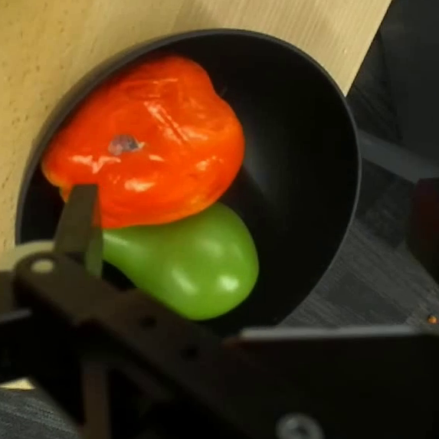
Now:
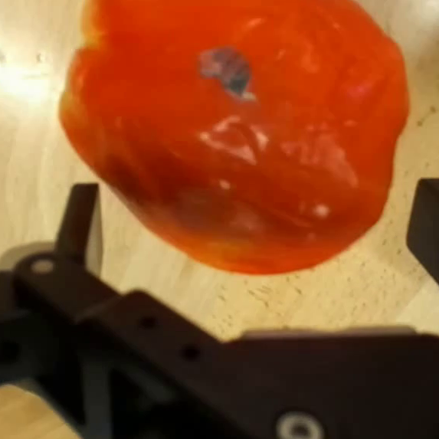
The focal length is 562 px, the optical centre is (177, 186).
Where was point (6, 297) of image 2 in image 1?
on the gripper
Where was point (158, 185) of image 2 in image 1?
moved
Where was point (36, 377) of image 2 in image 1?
on the gripper
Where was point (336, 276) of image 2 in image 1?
out of view
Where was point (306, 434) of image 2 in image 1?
on the gripper
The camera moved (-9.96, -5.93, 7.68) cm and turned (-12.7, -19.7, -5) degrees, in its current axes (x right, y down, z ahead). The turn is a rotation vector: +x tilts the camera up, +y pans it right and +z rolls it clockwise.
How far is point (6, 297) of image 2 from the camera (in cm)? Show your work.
In image 1: it moves with the camera, so can't triangulate
Depth ≈ 10.8 cm
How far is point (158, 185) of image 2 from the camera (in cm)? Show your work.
In image 1: it moved, so can't triangulate
Depth ≈ 12.7 cm
